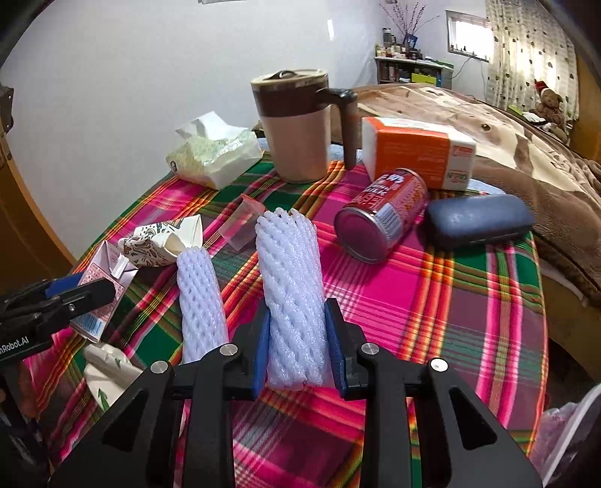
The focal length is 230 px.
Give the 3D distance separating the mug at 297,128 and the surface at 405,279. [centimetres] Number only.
18.3
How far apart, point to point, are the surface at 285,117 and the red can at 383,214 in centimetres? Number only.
14.7
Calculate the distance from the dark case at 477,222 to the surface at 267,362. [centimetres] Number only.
20.8
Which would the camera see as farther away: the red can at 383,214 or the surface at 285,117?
surface at 285,117
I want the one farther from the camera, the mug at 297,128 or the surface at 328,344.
mug at 297,128
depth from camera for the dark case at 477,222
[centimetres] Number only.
16.4
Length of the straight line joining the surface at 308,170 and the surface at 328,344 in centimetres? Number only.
22.0
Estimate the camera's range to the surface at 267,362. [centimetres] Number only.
9.4
